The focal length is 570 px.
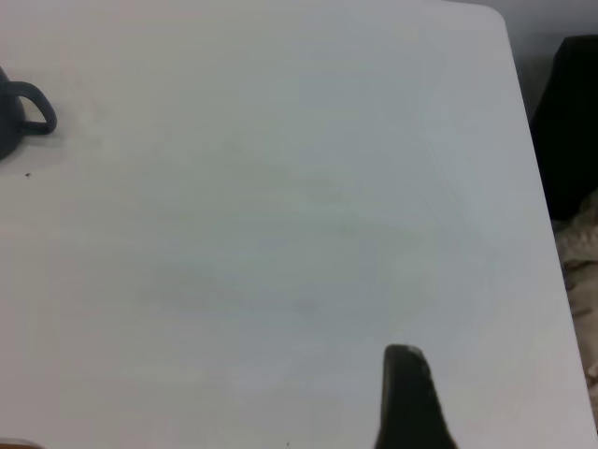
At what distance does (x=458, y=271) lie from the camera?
0.547m

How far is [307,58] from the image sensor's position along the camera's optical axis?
0.673 metres

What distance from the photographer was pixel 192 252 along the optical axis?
53.3 cm

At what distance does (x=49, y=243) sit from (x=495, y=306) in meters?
0.415

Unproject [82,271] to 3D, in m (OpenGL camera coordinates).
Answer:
(-0.190, -0.038, -0.514)

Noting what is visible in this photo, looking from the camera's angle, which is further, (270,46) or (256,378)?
(270,46)

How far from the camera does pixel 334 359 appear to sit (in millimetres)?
492

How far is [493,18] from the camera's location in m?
0.738

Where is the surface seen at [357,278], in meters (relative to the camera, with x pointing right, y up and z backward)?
(0.060, -0.046, -0.534)

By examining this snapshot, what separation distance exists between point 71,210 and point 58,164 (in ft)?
0.189

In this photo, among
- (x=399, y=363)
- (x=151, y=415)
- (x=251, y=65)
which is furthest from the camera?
(x=251, y=65)

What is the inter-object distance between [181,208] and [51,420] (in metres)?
0.216

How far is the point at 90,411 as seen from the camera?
455 mm

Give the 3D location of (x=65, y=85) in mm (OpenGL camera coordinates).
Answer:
(-247, 156, -621)

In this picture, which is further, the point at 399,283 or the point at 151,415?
the point at 399,283

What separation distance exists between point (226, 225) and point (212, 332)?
0.108 m

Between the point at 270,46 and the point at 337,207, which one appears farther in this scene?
the point at 270,46

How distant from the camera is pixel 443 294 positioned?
53.3cm

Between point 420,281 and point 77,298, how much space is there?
0.312 meters

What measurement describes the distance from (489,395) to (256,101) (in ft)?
1.247

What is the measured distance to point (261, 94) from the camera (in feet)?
2.097

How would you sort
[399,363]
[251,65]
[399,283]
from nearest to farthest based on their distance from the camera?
1. [399,363]
2. [399,283]
3. [251,65]

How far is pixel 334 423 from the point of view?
0.465 meters
